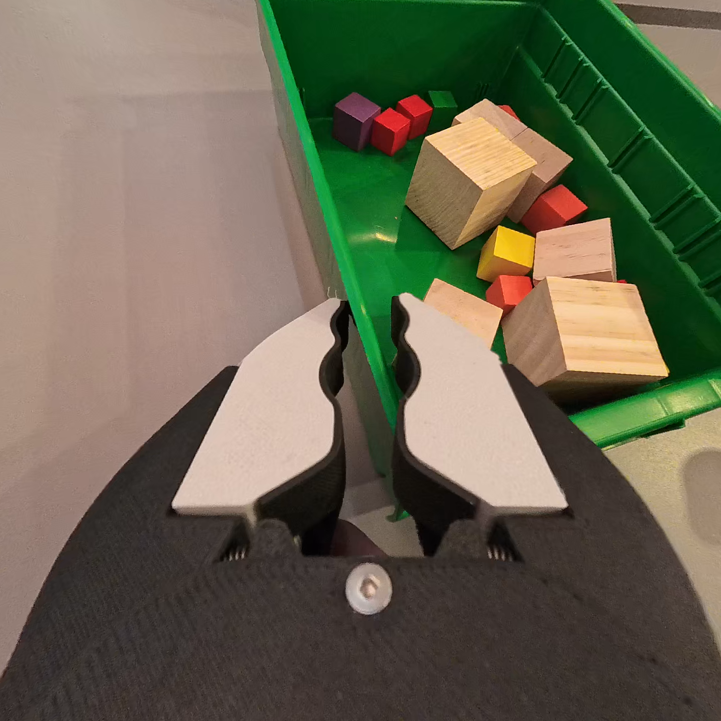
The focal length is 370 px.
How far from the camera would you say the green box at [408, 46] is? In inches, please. 9 in
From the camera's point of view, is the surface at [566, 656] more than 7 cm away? no
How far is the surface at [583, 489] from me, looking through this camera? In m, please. 0.07 m
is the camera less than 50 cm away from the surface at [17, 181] yes
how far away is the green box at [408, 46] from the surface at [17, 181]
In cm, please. 27 cm
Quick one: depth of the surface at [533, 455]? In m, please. 0.07 m
